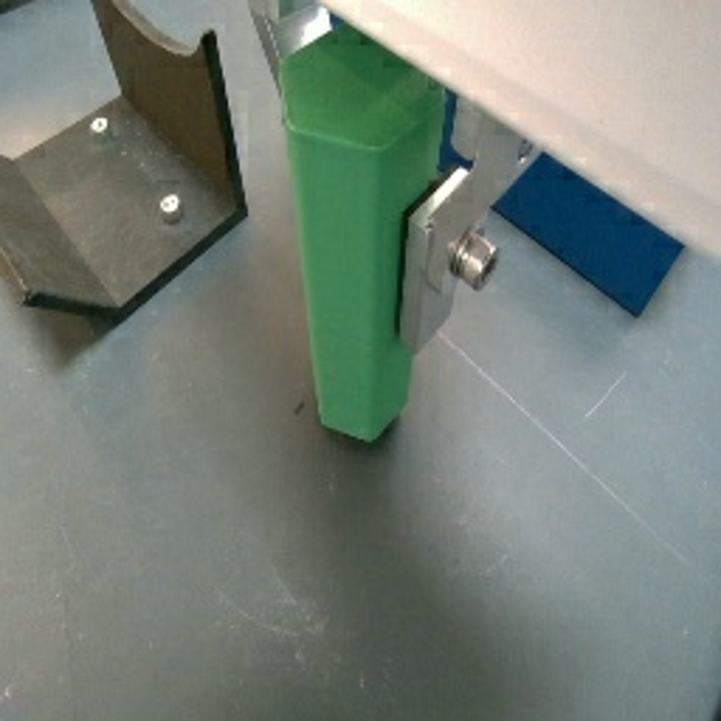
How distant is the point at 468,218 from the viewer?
0.350 ft

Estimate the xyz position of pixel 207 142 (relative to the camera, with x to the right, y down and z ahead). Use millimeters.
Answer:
(-73, -83, 221)

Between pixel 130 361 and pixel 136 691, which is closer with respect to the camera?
pixel 136 691

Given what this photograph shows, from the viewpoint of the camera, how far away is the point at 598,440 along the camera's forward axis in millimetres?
184

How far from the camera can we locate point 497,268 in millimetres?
224

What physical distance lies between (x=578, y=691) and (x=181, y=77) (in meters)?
0.249

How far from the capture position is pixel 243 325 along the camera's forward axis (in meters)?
0.209

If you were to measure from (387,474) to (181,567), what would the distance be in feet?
0.270

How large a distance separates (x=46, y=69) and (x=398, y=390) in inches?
12.29

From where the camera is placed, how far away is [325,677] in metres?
0.147

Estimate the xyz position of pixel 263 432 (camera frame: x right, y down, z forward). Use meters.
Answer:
(-0.037, 0.023, 0.185)

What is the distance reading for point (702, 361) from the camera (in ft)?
0.660

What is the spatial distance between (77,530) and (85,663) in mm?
37

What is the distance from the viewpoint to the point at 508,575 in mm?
161

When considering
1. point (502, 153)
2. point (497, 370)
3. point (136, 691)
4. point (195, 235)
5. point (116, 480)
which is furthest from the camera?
point (195, 235)

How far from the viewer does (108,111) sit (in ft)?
0.885

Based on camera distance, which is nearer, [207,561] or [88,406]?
[207,561]

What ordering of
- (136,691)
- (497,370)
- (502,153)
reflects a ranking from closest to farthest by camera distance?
(502,153) < (136,691) < (497,370)

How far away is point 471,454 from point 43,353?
196mm

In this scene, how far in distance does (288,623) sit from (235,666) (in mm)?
20

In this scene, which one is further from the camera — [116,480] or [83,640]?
[116,480]

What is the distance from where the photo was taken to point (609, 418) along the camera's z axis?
0.188 m

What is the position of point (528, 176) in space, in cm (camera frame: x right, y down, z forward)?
(8.8, -6.9, 21.9)
